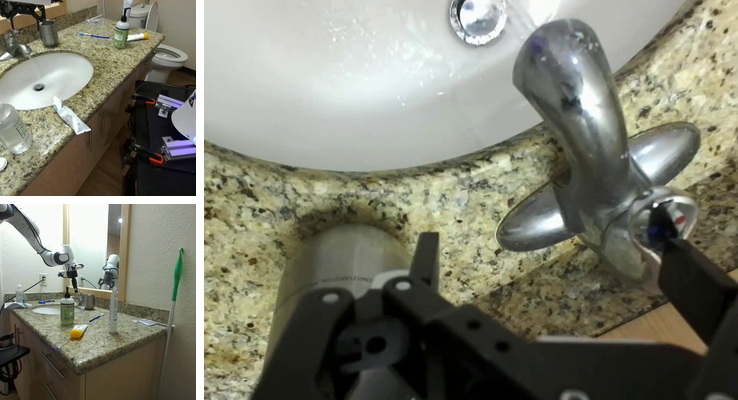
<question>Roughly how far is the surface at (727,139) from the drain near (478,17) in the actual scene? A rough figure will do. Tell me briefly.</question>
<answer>About 8 inches, straight-line.</answer>
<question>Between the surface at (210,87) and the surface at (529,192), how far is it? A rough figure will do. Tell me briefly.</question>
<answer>8 inches</answer>
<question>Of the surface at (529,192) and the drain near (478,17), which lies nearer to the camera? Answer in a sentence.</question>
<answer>The drain near (478,17) is the nearer one.</answer>
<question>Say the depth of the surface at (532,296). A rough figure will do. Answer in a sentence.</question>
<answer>It's roughly 12 inches from the lens.</answer>
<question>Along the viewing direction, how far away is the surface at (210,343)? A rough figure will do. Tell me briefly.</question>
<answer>Close to 13 inches.</answer>
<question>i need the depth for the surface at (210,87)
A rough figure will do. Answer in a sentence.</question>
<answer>It's about 9 inches away.</answer>
